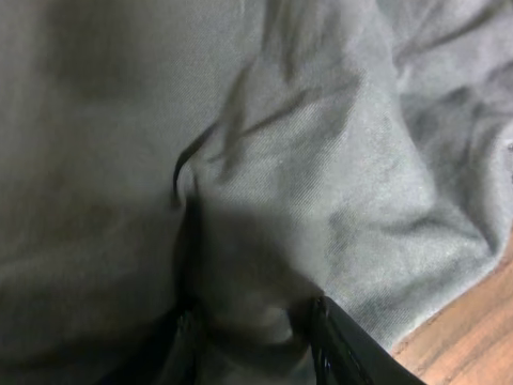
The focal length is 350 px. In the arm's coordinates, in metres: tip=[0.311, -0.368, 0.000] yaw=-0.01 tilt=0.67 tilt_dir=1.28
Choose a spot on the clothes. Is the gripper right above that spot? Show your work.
Clothes: at (342, 160)
Where the gripper would land: (255, 316)
Offset right in the picture: about 0.026 m
Offset up in the picture: about 0.045 m
Picture right, in the arm's axes = (cos(yaw), sin(yaw)) = (cos(-0.01), sin(-0.01)) = (1.000, -0.010)
Picture up, in the arm's axes = (-sin(yaw), cos(yaw)) = (0.010, 1.000)
Move = offset right * picture right + offset up * picture up = 0.026 * (1.000, -0.010) + 0.045 * (0.010, 1.000) = (0.026, 0.045) m
Goal = tip + move = (0.311, -0.368) + (0.026, 0.045) = (0.337, -0.323) m
Length of the move = sqrt(0.026^2 + 0.045^2) = 0.052 m
Lined up (within 0.02 m)? 0.052 >= 0.02, so no
